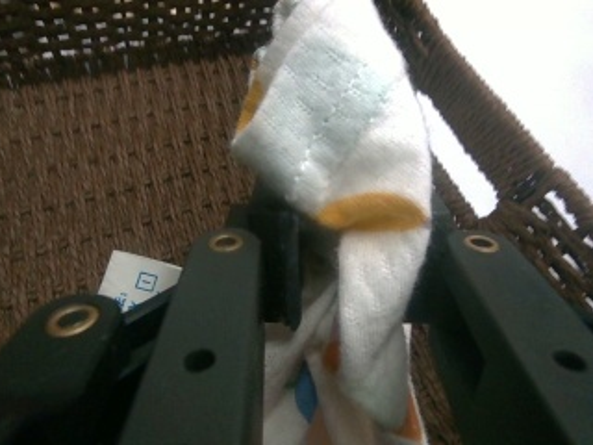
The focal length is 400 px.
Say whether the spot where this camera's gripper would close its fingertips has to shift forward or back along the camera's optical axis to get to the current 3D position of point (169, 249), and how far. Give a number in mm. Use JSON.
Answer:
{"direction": "forward", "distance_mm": 120}

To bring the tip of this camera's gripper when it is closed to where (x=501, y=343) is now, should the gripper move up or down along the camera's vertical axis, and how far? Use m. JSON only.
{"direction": "down", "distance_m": 0.022}

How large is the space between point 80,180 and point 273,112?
196mm

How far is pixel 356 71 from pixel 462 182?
0.840 ft

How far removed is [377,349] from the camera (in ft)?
0.26

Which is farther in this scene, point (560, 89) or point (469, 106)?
point (560, 89)

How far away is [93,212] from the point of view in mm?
229

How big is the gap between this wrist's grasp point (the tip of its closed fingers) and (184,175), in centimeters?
16.4

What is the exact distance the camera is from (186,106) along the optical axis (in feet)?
0.91

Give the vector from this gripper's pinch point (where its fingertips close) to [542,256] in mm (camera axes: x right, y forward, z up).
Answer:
(103, 69, -20)

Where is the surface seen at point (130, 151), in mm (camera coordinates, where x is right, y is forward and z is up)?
(-103, 252, 44)

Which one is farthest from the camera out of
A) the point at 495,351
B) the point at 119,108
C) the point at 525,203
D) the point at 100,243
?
the point at 119,108

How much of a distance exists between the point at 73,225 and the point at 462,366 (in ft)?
0.71

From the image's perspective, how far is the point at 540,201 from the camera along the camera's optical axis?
17.0cm

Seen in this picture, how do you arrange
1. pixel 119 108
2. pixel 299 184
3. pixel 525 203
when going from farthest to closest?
pixel 119 108 → pixel 525 203 → pixel 299 184

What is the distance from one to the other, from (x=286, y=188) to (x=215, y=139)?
7.75 inches

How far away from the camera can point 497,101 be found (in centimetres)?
17.9

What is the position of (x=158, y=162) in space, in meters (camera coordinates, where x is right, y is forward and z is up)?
(-0.086, 0.252, 0.038)

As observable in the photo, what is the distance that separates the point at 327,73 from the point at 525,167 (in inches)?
5.20

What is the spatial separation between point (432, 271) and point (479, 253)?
1.2 cm

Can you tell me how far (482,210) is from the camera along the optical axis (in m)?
0.30

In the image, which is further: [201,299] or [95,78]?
[95,78]

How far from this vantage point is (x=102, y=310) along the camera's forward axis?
64mm

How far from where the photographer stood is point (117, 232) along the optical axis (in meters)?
0.23

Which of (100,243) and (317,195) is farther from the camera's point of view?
(100,243)

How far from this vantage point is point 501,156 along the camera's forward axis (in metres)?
0.18

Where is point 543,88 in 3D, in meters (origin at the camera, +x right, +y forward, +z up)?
(0.245, 0.391, 0.133)
